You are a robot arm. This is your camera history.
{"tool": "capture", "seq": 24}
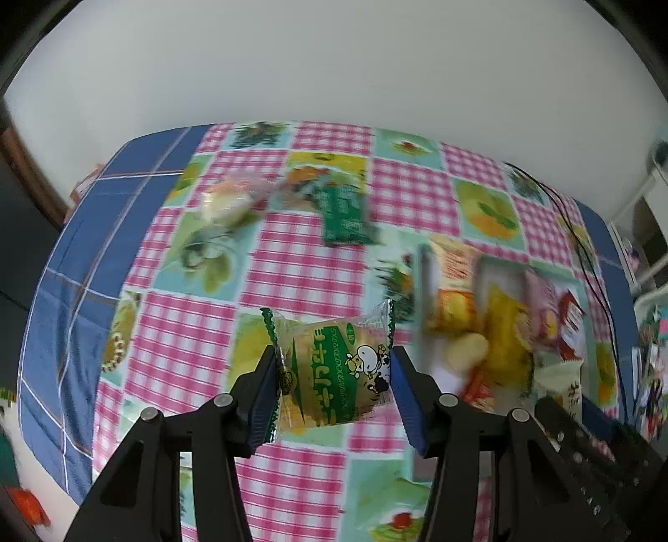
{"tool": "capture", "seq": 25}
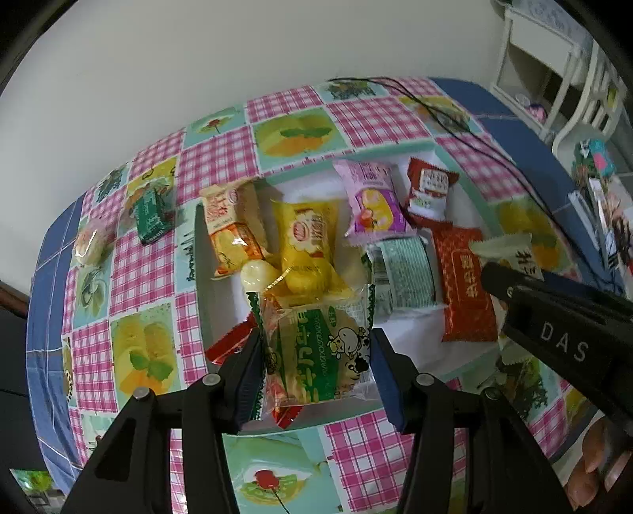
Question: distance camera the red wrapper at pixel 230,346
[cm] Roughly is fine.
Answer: approximately 16 centimeters

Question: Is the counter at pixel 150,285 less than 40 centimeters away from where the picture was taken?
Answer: yes

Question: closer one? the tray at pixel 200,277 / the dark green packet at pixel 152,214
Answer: the tray

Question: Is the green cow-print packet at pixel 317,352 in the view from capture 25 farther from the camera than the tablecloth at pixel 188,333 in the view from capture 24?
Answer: no

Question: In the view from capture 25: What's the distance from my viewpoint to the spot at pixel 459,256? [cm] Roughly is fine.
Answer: approximately 20 centimeters

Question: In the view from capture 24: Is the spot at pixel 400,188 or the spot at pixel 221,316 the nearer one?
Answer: the spot at pixel 221,316

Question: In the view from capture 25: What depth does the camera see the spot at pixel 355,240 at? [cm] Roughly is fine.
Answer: approximately 20 centimeters

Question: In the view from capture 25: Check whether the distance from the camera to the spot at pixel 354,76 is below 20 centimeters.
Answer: no

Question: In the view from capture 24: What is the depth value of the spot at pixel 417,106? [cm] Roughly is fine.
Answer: approximately 34 centimeters

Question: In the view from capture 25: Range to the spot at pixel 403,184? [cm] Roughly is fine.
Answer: approximately 25 centimeters

